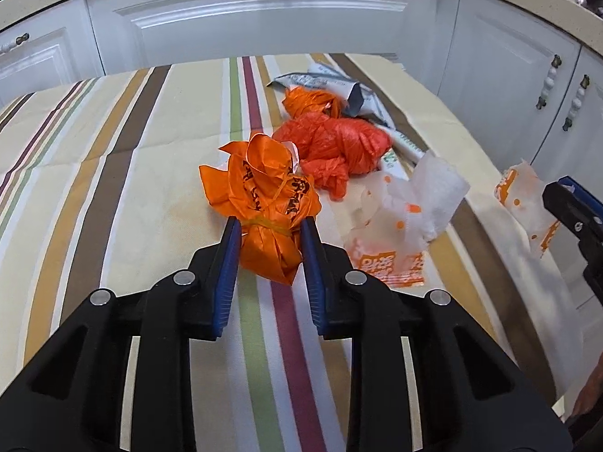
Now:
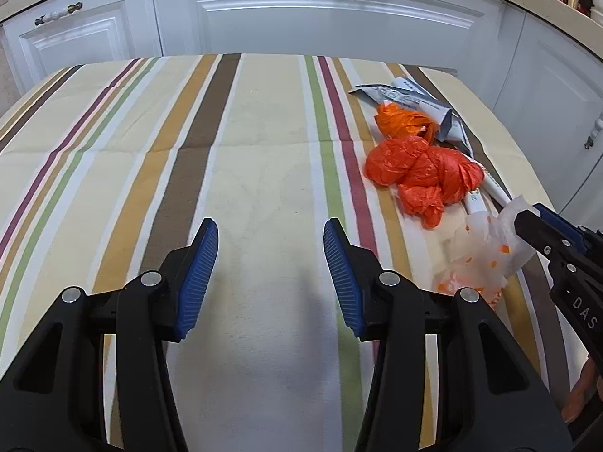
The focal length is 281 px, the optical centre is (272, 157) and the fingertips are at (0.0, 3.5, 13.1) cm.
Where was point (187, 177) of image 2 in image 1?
[113, 179]
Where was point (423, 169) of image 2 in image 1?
[321, 142]
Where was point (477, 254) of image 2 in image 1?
[378, 216]
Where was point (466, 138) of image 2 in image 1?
[383, 111]
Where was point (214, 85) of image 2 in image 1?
[143, 95]
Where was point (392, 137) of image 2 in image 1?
[295, 118]
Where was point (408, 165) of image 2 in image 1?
[307, 140]
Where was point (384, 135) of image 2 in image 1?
[292, 117]
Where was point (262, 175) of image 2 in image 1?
[174, 168]
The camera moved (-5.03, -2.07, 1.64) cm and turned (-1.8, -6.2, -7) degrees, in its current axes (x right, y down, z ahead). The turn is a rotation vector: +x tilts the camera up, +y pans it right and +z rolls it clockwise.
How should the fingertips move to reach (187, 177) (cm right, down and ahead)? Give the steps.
Match in image 1: (113, 179)
Lens distortion: too large to triangulate
Estimated depth ~ 22.1 cm
Right of the camera ~ -6.9 cm
Down from the camera ~ 1.7 cm
Offset = (right, down, depth) - fingertips = (-6.9, 1.7, 22.1) - (0.0, 3.5, 13.1) = (-6.9, -1.8, 9.0) cm
Between the fingers? no
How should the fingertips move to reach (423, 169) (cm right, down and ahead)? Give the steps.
Match in image 1: (321, 142)
Lens distortion: too large to triangulate
Estimated depth ~ 18.2 cm
Right of the camera ~ 11.0 cm
Down from the camera ~ 0.9 cm
Offset = (right, down, depth) - fingertips = (11.0, 0.9, 18.2) - (0.0, 3.5, 13.1) = (11.0, -2.6, 5.1) cm
Between the fingers? no
